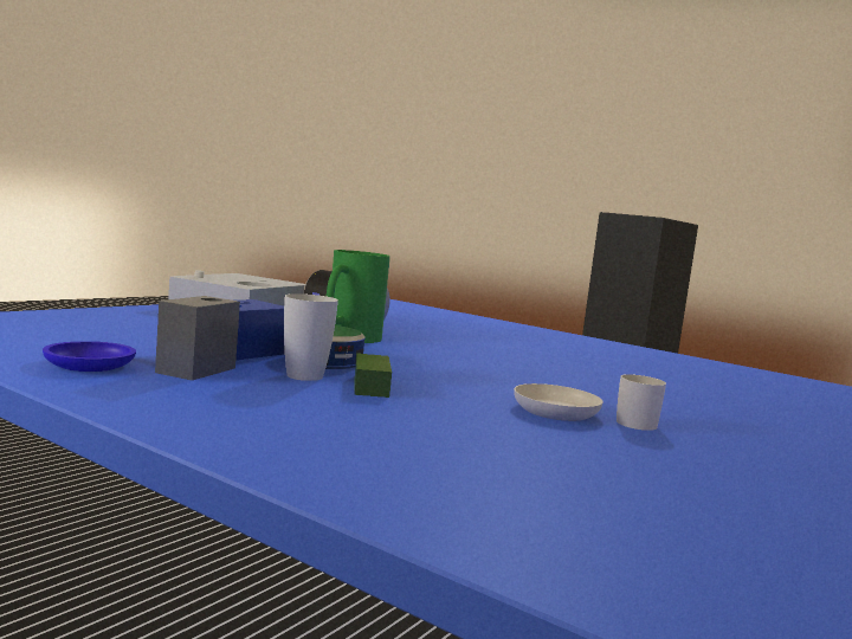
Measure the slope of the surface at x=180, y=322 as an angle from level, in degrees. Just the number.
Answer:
90
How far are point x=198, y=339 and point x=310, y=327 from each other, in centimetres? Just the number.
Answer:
10
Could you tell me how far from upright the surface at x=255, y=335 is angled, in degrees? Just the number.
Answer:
0
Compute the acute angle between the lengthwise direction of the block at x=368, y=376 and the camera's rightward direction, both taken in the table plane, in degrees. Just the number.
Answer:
85
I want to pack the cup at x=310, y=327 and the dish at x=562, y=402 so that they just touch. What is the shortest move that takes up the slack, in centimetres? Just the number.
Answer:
18
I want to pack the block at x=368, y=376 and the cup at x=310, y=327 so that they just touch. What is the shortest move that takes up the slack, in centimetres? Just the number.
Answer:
3
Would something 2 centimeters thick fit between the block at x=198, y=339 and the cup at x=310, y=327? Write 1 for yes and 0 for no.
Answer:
1
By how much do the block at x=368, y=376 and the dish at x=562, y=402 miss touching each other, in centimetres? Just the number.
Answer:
12
